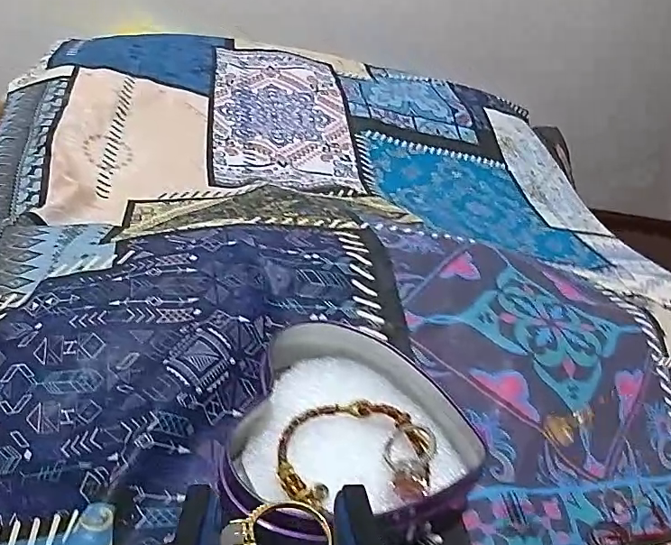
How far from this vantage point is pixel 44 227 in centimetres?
35.4

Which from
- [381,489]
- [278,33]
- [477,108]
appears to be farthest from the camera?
[278,33]

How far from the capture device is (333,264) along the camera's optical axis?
30.3cm

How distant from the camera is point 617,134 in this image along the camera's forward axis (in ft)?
5.870

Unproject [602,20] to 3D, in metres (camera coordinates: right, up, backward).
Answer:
(0.865, 0.842, -1.516)

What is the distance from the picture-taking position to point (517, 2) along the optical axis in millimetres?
1439

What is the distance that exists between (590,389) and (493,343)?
0.212ft

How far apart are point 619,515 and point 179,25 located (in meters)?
1.400

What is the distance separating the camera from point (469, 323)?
29.5cm

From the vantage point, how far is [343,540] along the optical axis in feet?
0.318

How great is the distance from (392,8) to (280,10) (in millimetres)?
303

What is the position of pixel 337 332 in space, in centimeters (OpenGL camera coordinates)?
(0.1, -2.6, -24.1)

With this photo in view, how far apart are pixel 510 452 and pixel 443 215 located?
36.2 centimetres

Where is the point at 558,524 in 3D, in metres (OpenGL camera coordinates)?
(0.103, -0.108, -0.215)

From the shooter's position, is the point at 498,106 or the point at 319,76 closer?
the point at 319,76

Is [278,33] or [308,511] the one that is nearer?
[308,511]

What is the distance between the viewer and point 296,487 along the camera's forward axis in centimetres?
17.9

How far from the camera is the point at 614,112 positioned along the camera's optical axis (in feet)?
5.673

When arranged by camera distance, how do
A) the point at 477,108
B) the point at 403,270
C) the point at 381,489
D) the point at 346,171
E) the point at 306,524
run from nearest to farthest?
the point at 306,524 < the point at 381,489 < the point at 403,270 < the point at 346,171 < the point at 477,108

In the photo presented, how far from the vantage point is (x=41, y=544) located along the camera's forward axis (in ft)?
0.569

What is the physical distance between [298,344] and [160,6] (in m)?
1.299

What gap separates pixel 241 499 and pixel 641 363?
0.270m

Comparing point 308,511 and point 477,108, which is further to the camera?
point 477,108
